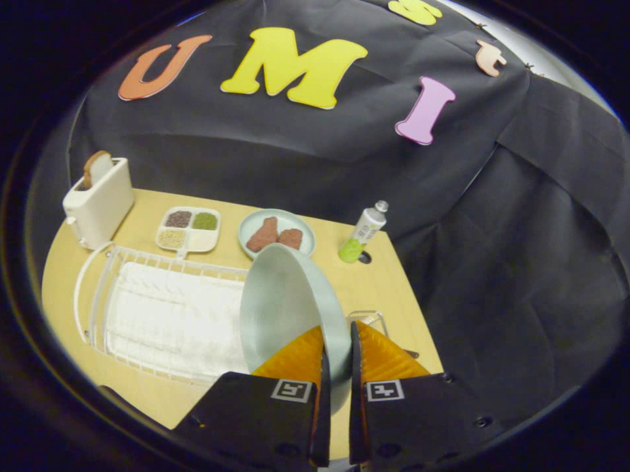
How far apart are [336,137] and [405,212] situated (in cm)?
47.0

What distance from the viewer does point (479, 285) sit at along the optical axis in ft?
2.076

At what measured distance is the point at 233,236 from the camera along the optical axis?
54.9 cm

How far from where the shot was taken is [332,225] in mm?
706

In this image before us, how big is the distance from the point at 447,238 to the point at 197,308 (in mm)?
977

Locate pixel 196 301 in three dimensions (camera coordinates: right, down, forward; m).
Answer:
(-0.245, 0.148, 0.359)

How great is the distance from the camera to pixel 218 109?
1.492 ft

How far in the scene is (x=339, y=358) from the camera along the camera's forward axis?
9.7 cm

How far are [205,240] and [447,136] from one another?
882 millimetres

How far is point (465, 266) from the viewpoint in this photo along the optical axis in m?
0.713

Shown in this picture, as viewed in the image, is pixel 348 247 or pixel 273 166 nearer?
pixel 348 247

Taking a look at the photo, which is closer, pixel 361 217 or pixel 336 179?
pixel 361 217

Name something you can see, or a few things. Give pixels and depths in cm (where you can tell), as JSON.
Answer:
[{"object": "wooden table", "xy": [377, 281], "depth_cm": 56.0}, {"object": "white wire dish rack", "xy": [134, 314]}, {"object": "small wire basket", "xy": [371, 319]}, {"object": "pale green plate", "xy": [285, 308]}, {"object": "tilted green bottle", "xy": [363, 233], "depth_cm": 50.8}, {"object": "white toaster", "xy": [98, 200]}]

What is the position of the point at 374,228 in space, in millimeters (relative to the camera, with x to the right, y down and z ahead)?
(141, -21, 490)

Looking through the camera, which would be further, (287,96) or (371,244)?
(371,244)

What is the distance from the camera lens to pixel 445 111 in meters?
0.504

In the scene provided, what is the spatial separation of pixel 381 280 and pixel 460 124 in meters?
0.720

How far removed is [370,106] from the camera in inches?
20.06
